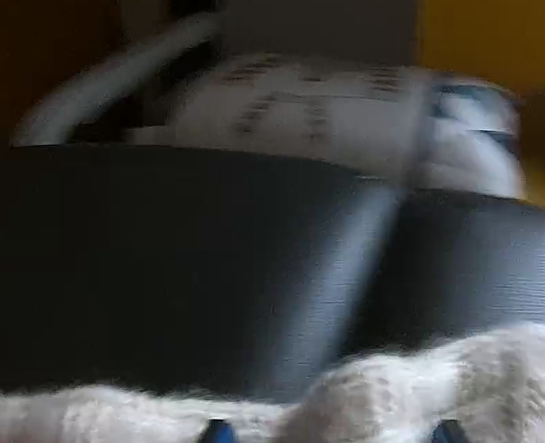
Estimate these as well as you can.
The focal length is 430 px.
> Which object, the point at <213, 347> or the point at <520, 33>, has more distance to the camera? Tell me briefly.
The farther one is the point at <520, 33>.
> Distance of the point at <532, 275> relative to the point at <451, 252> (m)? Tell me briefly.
Estimated: 0.040 m.
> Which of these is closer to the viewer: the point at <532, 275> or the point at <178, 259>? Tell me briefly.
That would be the point at <532, 275>.
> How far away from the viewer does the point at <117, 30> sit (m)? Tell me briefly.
Estimated at 1.188 m.
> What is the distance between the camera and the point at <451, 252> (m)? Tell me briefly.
Close to 0.189 m.
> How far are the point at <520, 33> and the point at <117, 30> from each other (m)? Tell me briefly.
It comes to 1.103 m.
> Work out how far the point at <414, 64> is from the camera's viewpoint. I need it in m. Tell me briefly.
About 0.663 m.
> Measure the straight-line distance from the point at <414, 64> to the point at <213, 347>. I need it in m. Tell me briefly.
Just about 0.643 m.
